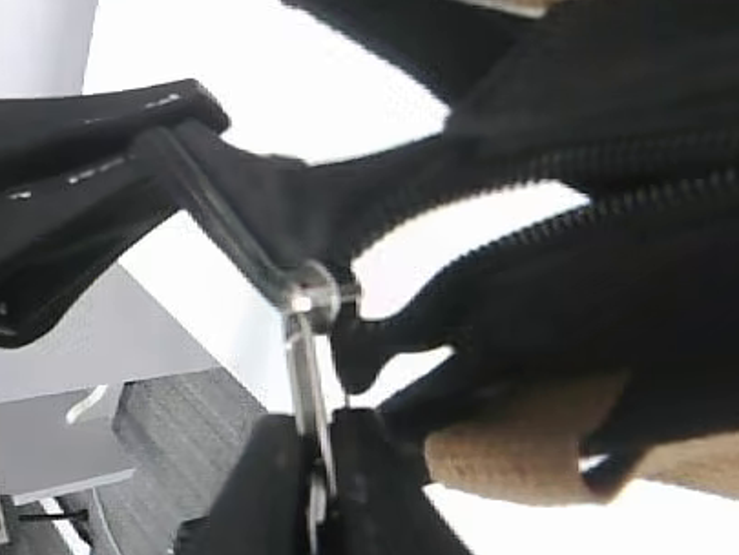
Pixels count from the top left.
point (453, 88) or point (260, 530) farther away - Point (453, 88)
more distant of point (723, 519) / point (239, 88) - Point (239, 88)
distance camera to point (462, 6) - 181 mm
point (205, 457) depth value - 1687 mm
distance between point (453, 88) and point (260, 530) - 109 mm
